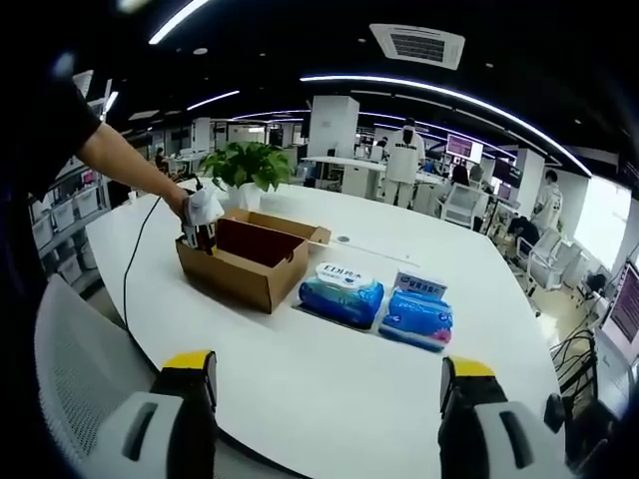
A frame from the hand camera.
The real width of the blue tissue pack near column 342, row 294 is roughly 10.1 cm.
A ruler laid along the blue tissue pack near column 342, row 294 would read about 14.2 cm.
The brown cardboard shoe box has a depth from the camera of 51.7 cm.
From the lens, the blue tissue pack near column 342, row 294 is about 36.2 cm away.
